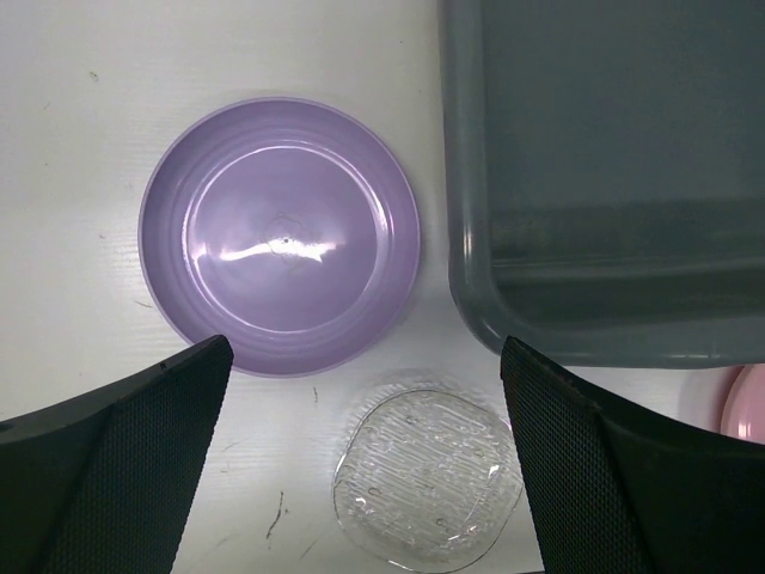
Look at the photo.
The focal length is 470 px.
how far do the fingers have to go forward to get to the lilac plate at (280,230)
Tell me briefly.
17.8 cm.
Please say if the lilac plate at (280,230) is on the left or right of the tool. Answer in a sentence.
That's left.
